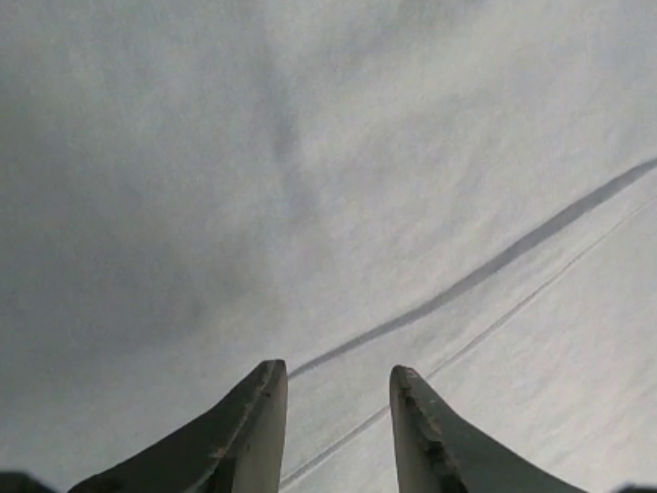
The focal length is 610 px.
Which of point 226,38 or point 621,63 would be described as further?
point 621,63

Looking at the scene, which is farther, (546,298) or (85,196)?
(546,298)

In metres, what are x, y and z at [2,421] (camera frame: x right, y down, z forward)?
(-0.078, 0.042, 0.144)

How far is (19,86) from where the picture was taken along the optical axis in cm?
13.1

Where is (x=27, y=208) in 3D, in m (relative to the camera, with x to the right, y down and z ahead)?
(-0.066, -0.008, 0.137)

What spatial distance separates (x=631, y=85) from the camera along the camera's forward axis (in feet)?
0.778

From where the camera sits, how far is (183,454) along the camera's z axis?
0.278 feet

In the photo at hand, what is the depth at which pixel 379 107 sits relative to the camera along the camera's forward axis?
0.178 m

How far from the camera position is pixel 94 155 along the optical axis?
141mm

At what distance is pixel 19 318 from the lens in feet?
0.465

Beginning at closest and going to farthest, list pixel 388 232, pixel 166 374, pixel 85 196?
pixel 85 196, pixel 166 374, pixel 388 232

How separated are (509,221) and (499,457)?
0.147 metres

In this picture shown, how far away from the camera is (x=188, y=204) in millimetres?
155

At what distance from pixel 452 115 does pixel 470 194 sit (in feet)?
0.093

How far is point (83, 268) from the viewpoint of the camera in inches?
5.76

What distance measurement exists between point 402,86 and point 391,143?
1.6cm

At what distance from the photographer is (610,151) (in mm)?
242

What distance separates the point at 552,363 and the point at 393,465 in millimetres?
88

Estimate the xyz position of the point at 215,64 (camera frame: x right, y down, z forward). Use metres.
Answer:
(-0.027, -0.043, 0.150)

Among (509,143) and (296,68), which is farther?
(509,143)

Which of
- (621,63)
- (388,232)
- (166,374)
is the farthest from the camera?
(621,63)

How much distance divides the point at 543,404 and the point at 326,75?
0.586 ft

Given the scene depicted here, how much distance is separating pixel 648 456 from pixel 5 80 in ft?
1.162
